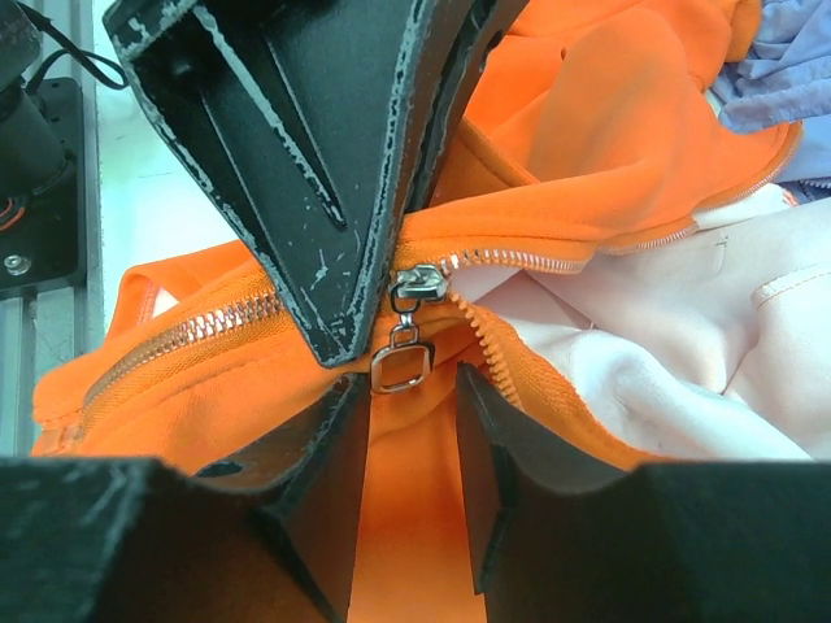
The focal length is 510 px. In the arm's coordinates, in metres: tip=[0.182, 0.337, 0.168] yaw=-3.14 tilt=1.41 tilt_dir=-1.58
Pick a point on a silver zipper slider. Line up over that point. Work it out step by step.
Silver zipper slider: at (422, 284)
Spot straight below the gripper: (412, 374)
Offset right in the image ≈ 0.000 m
Offset up in the image ≈ 0.005 m
Image right, in the arm's axes = (cos(yaw), sin(yaw)) = (cos(-3.14), sin(-3.14)) = (-1.000, -0.002)
Image up, in the arm's axes = (-sin(yaw), cos(yaw)) = (0.002, -1.000)
Move = offset right · image right + offset up · image up = 0.000 · (-1.000, -0.002) + 0.005 · (0.002, -1.000) = (0.000, -0.005) m
Goal = tip + move = (0.182, 0.337) + (0.000, -0.005) = (0.182, 0.332) m
Distance to move = √(0.000² + (-0.005)²) = 0.005 m
Lined up before the move (within 0.02 m)? 0.005 < 0.02, so yes
